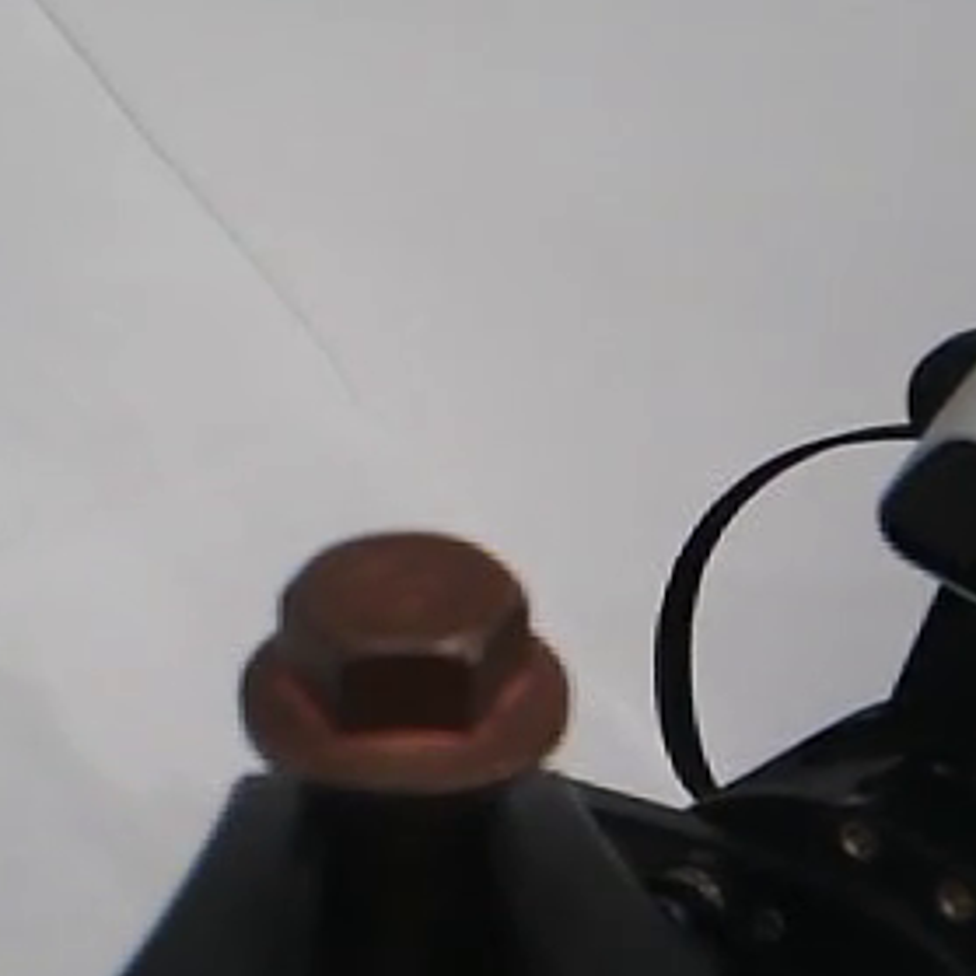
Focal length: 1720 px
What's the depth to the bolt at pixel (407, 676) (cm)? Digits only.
9.9
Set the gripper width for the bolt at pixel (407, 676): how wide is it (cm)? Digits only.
1.9
